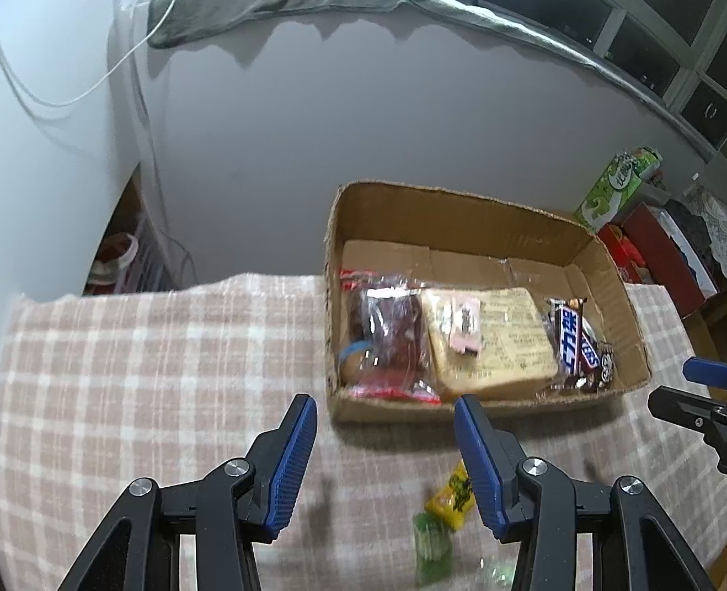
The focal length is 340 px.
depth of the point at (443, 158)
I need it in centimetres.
Roughly 66.8 centimetres
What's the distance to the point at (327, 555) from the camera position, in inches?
Roughly 6.4 inches
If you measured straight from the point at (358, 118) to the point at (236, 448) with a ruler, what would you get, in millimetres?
Roughly 572 millimetres
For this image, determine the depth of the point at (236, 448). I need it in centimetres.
Roughly 19.1 centimetres
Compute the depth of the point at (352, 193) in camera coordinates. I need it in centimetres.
Roughly 25.4 centimetres
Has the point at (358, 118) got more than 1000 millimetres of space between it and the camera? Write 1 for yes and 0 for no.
0
